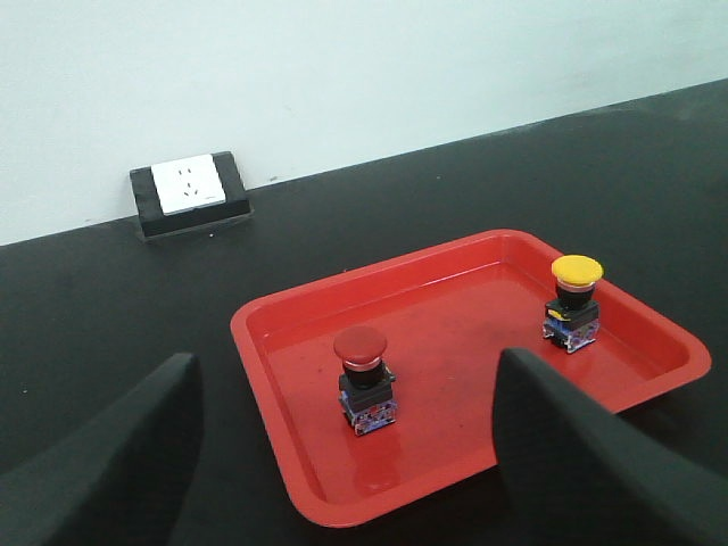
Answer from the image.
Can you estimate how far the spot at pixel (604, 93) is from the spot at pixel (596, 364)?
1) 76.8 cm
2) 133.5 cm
1) 76.8 cm
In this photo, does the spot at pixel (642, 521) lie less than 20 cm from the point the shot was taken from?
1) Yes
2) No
1) Yes
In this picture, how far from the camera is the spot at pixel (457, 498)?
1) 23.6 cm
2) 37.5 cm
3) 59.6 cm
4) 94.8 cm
2) 37.5 cm
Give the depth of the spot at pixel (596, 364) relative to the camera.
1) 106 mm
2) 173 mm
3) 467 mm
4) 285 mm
3) 467 mm
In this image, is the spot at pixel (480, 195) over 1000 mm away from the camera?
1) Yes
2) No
2) No
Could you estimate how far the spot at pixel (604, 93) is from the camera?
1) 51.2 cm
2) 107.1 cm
2) 107.1 cm
